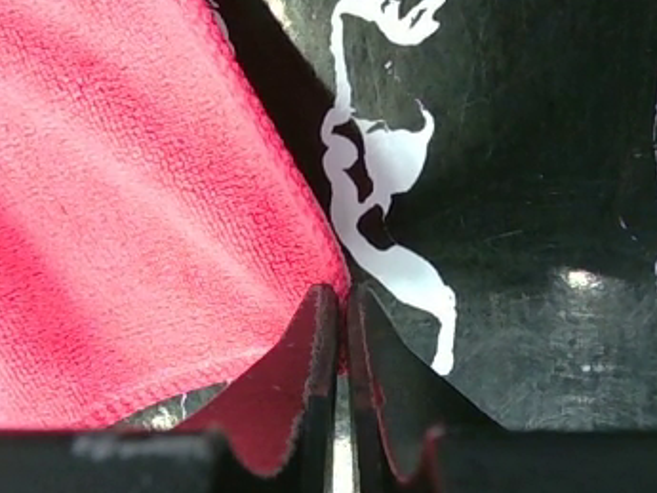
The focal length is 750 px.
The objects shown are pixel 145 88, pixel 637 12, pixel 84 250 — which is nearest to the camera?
pixel 637 12

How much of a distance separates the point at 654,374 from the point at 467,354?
0.127 ft

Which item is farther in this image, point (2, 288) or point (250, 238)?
point (2, 288)

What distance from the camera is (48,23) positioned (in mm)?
146

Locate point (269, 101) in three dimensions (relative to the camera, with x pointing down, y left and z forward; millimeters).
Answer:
(-30, 12, 152)

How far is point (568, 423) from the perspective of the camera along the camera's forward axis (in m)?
0.17

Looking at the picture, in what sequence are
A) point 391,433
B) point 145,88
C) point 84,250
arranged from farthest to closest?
point 84,250 > point 145,88 > point 391,433

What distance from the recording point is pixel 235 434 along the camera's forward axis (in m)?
0.08

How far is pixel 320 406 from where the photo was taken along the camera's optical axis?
9.1 centimetres

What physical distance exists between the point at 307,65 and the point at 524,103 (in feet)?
0.14

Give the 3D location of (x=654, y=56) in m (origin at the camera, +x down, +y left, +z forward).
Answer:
(-0.033, -0.057, 0.127)

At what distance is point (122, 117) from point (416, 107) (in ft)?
0.19

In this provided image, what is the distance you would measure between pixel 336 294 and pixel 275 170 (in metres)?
0.03

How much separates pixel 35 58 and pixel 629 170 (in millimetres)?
118

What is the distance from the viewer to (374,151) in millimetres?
150

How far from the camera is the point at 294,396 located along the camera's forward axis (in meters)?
0.09

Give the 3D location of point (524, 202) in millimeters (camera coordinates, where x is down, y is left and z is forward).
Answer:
(-9, -39, 146)

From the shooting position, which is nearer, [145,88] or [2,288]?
[145,88]

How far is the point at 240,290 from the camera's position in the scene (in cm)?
16.0

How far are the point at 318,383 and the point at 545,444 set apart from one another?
0.212 feet

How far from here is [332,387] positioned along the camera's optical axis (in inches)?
3.72

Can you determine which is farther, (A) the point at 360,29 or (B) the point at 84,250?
(B) the point at 84,250

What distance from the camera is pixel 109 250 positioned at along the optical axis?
0.548 ft
